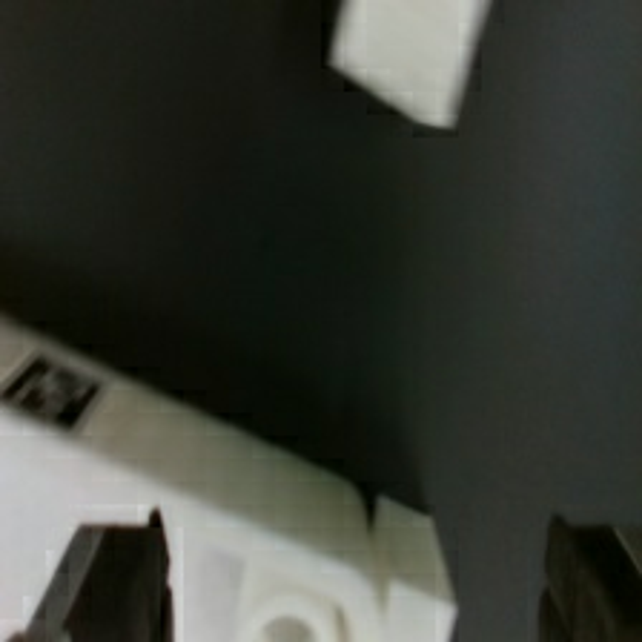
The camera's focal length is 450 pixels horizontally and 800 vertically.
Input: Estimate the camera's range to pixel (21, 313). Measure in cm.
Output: Looks like 14.6 cm.
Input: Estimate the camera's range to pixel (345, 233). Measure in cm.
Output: Looks like 14.8 cm.
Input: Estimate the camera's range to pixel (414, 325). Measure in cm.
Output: Looks like 15.4 cm.
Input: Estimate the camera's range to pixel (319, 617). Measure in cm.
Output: Looks like 13.2 cm.
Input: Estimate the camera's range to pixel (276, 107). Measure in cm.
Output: Looks like 14.1 cm.
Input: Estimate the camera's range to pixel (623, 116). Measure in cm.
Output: Looks like 14.8 cm.
